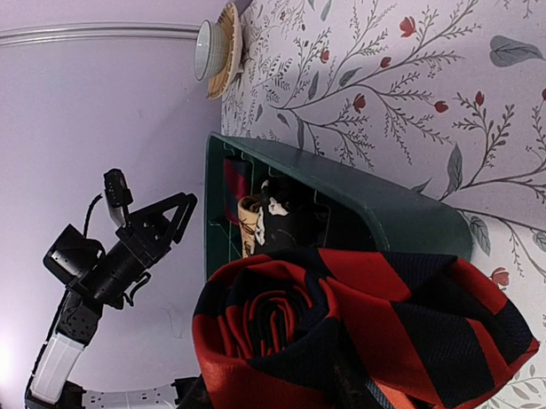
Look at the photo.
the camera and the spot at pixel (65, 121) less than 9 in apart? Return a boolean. False
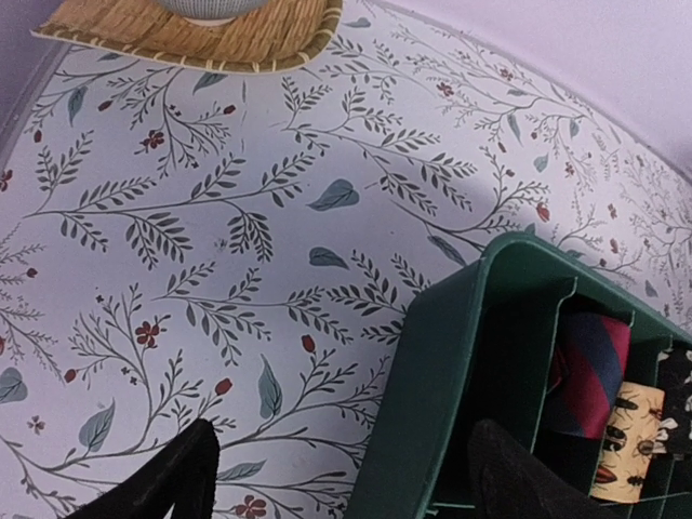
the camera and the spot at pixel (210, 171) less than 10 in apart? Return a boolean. True
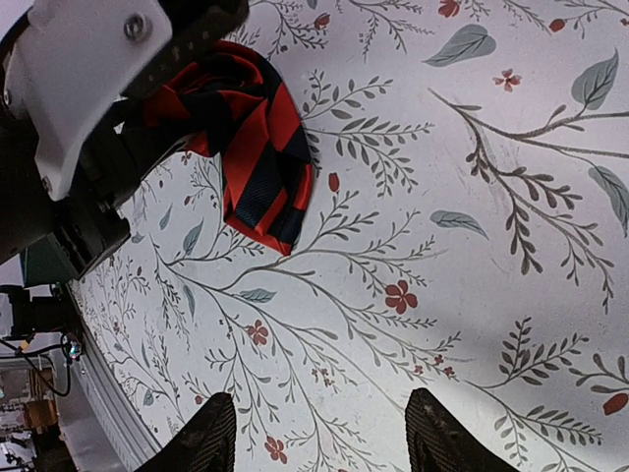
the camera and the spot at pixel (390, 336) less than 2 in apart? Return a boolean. False
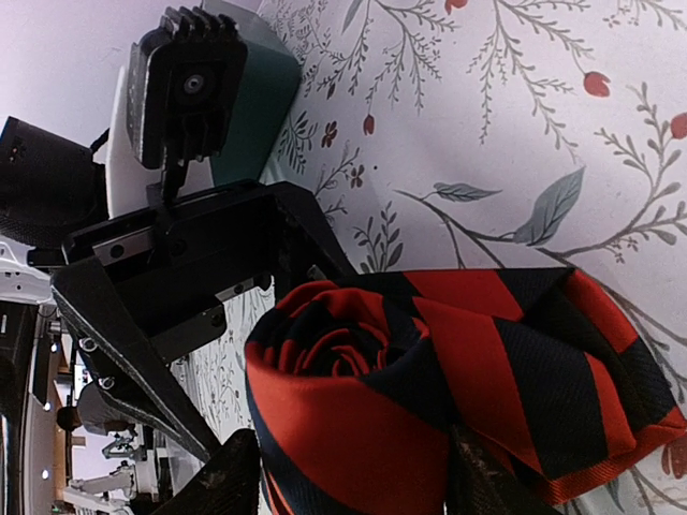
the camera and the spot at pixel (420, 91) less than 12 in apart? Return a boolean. True
